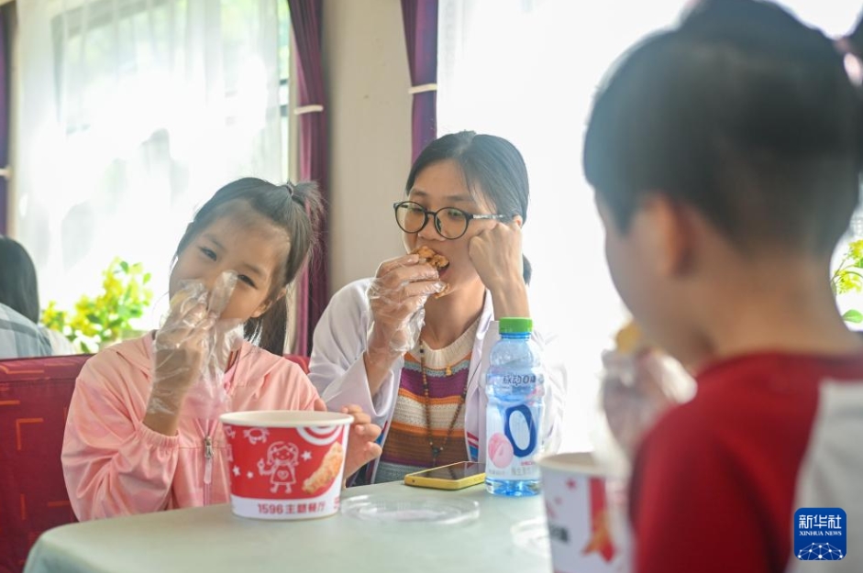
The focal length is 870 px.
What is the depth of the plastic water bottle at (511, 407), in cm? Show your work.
Edge pixels: (515, 317), (513, 496)
Physical size across the view ~ 23.6 cm
Size in pixels = sqrt((515 - 513)**2 + (496 - 317)**2) = 179 px
Depth = focal length * physical size / size in pixels = 870 * 23.6 / 179 = 114.7 cm
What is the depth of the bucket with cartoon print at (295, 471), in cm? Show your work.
Edge pixels: (220, 421), (352, 421)
Physical size across the view ~ 14.6 cm
Size in pixels = 352 - 220 = 132 px
Depth = focal length * physical size / size in pixels = 870 * 14.6 / 132 = 96.2 cm
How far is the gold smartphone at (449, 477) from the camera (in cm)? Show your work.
Edge pixels: (404, 484), (484, 466)
Physical size across the view ~ 11.6 cm
Size in pixels = sqrt((484 - 404)**2 + (484 - 466)**2) = 82 px
Depth = focal length * physical size / size in pixels = 870 * 11.6 / 82 = 123.1 cm
